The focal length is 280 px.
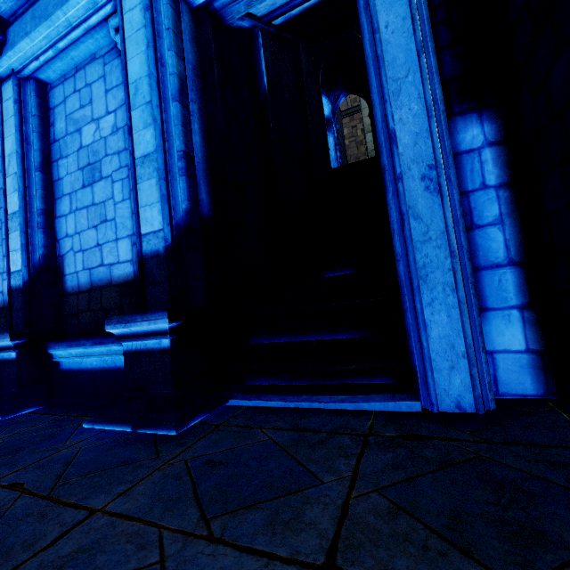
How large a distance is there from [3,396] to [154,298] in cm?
313

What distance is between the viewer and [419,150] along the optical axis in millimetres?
2639

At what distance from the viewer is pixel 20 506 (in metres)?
1.86

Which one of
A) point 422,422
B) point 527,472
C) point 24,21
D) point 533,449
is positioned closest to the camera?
point 527,472

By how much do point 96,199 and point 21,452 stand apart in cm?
351

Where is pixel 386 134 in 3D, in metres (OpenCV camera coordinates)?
(1.01, -1.49, 2.81)

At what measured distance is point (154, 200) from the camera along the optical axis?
3.53 metres

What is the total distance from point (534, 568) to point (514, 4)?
3856 millimetres

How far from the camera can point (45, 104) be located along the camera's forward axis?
16.7 feet

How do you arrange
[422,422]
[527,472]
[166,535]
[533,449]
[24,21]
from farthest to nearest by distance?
[24,21] → [422,422] → [533,449] → [527,472] → [166,535]

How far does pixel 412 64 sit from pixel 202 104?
2791 millimetres

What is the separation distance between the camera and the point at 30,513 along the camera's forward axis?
177cm

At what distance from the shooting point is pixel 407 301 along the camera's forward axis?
2.71 m

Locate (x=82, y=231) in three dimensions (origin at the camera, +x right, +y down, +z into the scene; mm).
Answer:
(-3313, -881, 4660)

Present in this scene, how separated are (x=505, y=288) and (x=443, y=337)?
803mm

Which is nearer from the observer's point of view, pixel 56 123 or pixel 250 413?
pixel 250 413

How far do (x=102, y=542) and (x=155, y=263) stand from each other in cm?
267

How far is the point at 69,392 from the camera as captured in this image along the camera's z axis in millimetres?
4289

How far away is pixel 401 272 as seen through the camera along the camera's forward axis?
276 cm

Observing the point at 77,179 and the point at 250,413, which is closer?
the point at 250,413

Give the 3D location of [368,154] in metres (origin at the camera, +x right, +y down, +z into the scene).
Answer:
(5.18, -8.12, 17.73)

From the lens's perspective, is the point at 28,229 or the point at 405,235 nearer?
the point at 405,235

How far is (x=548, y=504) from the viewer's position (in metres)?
1.36
